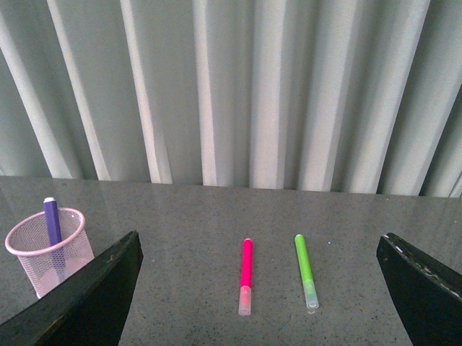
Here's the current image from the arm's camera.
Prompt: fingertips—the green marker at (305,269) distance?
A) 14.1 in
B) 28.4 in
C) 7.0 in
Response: A) 14.1 in

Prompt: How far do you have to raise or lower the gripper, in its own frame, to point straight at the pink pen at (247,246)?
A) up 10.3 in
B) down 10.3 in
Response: B) down 10.3 in

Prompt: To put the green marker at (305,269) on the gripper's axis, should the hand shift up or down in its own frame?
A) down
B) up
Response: A) down

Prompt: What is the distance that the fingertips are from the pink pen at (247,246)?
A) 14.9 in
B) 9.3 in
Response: A) 14.9 in

